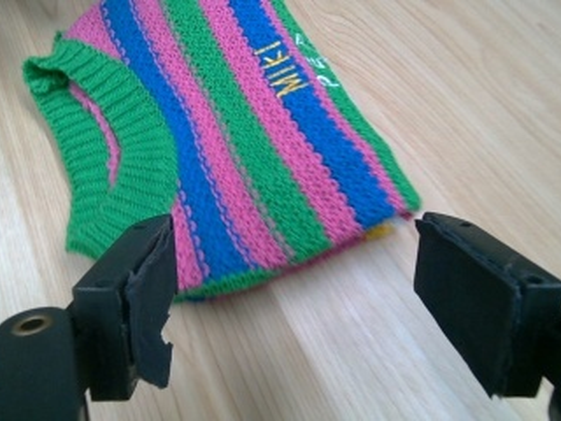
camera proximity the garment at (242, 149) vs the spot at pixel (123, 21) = the garment at (242, 149)
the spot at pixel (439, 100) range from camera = 22 cm
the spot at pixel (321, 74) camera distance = 17 cm
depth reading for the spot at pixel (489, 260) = 7 cm
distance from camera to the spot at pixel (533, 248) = 18 cm
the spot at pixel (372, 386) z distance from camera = 14 cm
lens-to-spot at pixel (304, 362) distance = 14 cm
